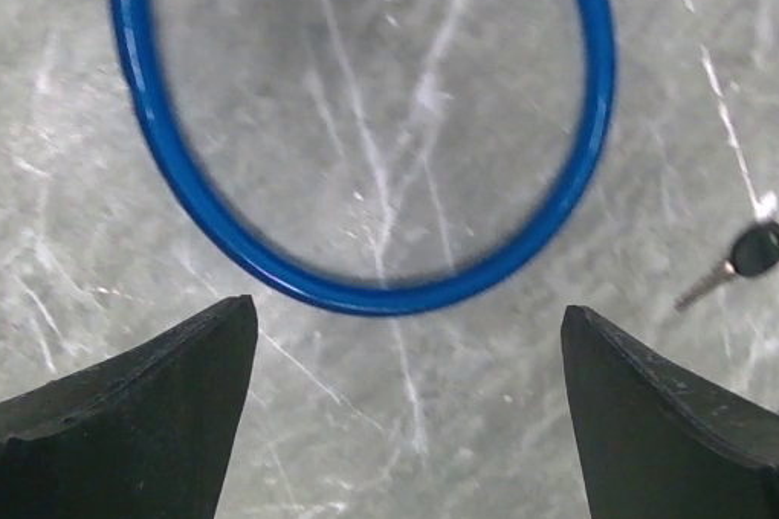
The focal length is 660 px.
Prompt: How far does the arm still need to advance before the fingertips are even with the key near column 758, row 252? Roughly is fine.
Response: 0.12 metres

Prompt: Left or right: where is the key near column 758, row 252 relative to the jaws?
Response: Right

